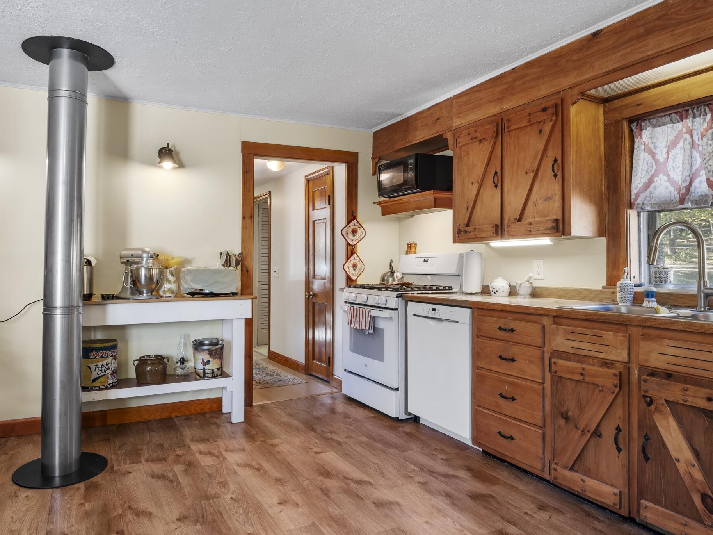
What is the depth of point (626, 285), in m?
2.370
